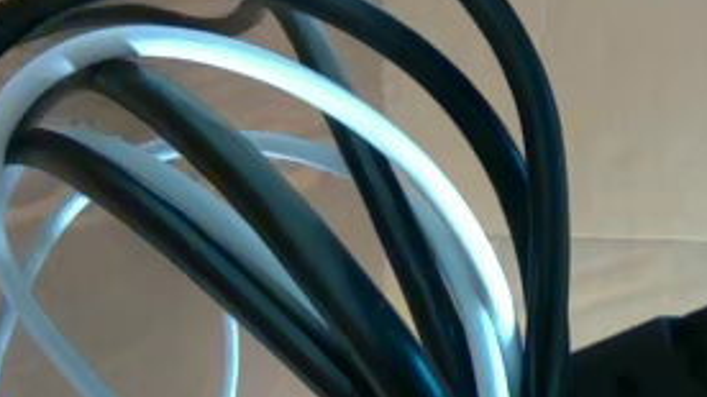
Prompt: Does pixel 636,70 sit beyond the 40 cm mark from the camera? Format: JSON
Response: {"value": true}

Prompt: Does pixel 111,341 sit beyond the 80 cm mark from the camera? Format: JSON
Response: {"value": false}

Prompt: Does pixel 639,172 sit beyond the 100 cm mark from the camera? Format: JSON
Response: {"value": false}

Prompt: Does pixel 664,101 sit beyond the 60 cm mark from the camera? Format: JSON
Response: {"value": true}

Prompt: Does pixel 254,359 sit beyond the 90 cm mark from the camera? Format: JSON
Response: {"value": false}

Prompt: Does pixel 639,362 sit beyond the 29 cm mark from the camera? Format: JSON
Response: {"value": false}

